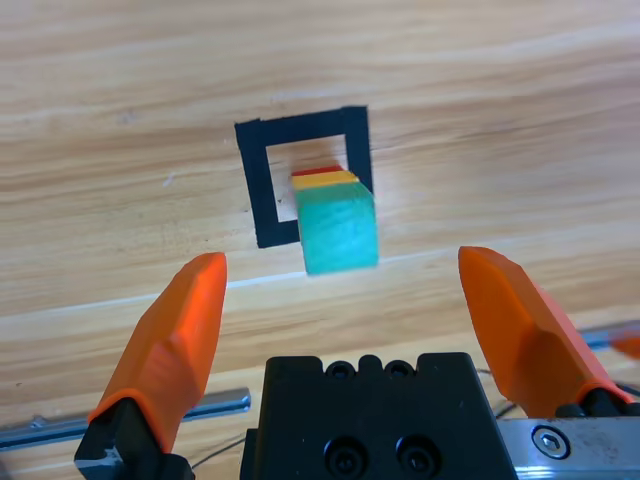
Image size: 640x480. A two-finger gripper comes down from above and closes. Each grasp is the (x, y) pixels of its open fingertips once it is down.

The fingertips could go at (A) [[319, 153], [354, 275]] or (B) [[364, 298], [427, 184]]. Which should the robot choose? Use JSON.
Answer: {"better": "A", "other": "slips"}

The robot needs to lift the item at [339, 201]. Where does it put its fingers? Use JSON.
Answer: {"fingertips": [[279, 228], [383, 210]]}

